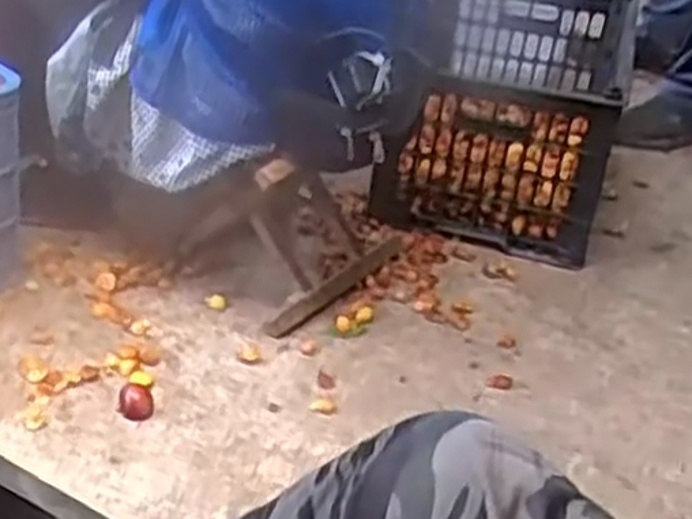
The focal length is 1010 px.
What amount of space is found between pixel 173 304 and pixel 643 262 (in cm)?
78.6

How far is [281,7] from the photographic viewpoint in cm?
115.1

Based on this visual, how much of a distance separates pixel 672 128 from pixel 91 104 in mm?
1357

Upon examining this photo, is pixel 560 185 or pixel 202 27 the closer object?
pixel 202 27

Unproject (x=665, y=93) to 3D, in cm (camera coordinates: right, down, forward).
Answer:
(69.0, -36.5, 230.4)

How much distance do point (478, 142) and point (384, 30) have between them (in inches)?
21.63

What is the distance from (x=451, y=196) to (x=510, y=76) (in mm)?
599

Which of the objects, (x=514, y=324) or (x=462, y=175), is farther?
(x=462, y=175)

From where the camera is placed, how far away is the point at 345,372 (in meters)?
1.362

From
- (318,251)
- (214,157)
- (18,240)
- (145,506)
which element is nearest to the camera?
(145,506)

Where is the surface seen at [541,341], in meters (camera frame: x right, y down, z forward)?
(0.281, 0.118, 1.530)

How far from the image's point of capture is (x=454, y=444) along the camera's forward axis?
1.863ft

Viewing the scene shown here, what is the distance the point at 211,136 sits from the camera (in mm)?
1296

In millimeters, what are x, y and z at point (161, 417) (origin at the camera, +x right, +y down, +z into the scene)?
(-227, 195, 1233)

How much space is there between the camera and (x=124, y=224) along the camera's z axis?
1.624 m

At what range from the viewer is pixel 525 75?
7.130 ft

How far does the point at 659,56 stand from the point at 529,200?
103.3 cm

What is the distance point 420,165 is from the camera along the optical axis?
1.745 metres

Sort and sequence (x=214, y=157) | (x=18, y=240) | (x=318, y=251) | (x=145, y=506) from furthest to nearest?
(x=318, y=251) → (x=18, y=240) → (x=214, y=157) → (x=145, y=506)

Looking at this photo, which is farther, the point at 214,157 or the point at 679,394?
the point at 679,394

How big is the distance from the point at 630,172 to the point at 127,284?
106.6 centimetres

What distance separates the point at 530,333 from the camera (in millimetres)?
1539

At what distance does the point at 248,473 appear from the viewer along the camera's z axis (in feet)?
3.869
